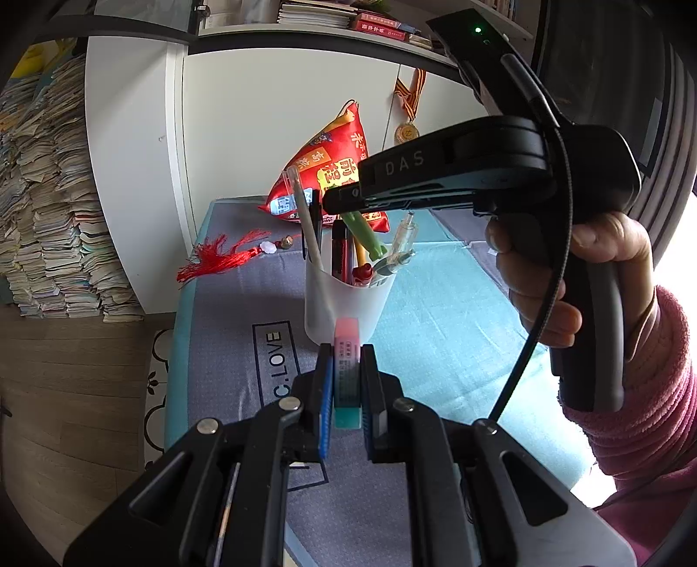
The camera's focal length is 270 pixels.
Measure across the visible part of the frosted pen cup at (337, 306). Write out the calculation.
Actual size ≈ 6.6 cm
Edges: (305, 301), (381, 313)
Size in pixels = √((381 − 305)² + (313 − 301)²) = 77 px
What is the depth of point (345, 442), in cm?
18.8
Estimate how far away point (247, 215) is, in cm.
41.1
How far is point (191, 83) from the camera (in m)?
0.394
